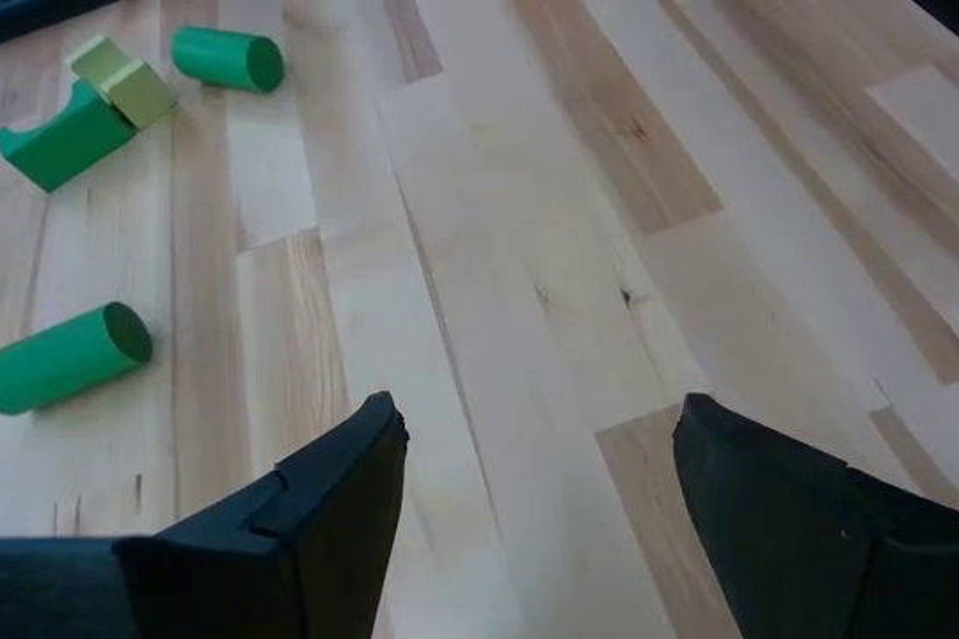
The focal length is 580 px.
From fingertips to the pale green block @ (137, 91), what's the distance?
Estimated at 35.0 cm.
